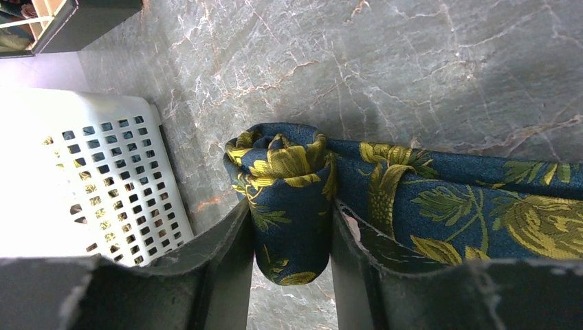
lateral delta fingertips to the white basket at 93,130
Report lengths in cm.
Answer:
left: 15.3 cm
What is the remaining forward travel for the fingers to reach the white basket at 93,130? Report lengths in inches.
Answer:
3.4 in
